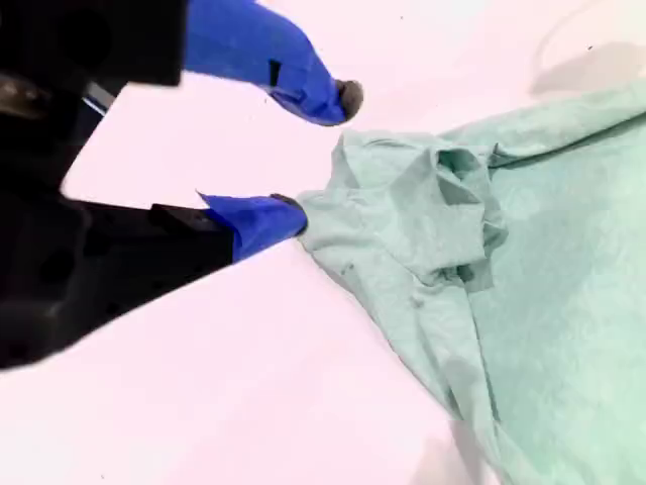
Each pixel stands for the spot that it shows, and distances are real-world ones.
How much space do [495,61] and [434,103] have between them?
1.37 inches

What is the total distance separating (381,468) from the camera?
0.176 m

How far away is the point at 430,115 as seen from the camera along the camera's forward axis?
21.5 centimetres

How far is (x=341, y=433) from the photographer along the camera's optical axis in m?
0.195

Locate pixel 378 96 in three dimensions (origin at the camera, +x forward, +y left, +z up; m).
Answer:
(0.247, -0.032, 0.094)

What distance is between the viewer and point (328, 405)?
0.674ft

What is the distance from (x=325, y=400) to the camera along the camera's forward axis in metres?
0.207

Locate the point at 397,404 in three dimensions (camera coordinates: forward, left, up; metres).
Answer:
(0.180, -0.032, -0.071)

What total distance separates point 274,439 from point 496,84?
0.723ft

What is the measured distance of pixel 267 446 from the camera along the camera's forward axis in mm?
224

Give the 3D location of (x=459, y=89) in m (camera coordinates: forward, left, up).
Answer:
(0.207, -0.070, 0.083)

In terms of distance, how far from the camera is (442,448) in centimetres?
16.1

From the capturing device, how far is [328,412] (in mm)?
204

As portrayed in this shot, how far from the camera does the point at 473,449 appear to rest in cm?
15.4
